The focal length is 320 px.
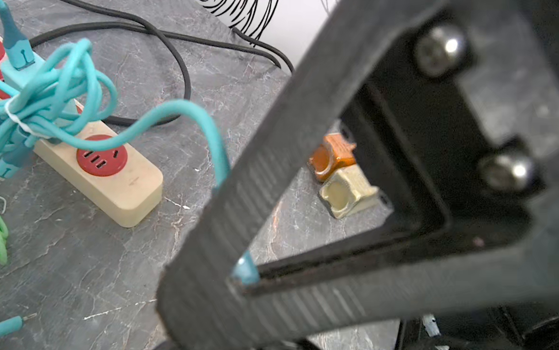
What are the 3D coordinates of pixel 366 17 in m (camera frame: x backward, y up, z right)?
(-0.054, 0.022, 0.013)

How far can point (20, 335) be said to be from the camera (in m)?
0.168

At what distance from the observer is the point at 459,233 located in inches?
2.64

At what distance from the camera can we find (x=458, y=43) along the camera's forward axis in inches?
2.13

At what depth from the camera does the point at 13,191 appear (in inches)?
8.59

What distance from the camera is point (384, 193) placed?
0.291ft

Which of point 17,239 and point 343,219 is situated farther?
point 343,219

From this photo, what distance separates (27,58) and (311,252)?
8.89 inches

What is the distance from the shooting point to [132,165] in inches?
9.74

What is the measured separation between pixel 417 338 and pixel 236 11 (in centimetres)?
56.5

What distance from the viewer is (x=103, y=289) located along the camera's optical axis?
208 millimetres

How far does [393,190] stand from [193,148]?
0.286 meters

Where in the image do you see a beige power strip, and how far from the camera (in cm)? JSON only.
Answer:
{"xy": [127, 197], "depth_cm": 23.1}

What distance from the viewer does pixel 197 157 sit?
33.5 cm

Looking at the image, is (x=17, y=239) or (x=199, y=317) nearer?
(x=199, y=317)

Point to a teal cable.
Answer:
[181, 112]

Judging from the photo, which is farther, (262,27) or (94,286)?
(262,27)

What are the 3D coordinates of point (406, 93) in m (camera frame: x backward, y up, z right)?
(-0.063, 0.013, 0.022)

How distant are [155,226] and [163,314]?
22.2 cm
